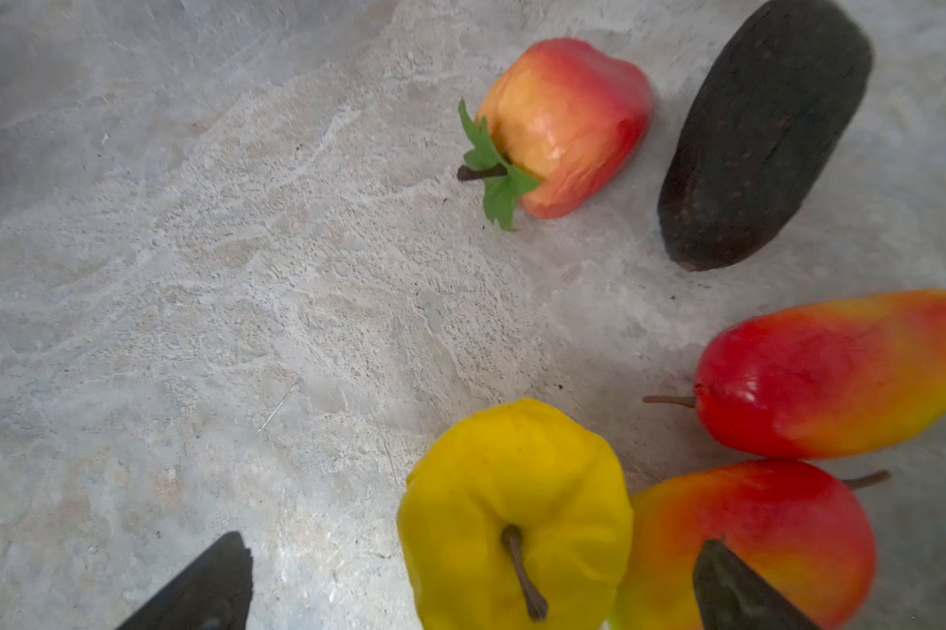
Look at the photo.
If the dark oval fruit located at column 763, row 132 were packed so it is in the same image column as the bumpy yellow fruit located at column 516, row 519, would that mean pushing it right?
no
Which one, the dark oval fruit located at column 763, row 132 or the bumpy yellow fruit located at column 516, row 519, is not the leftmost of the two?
the dark oval fruit
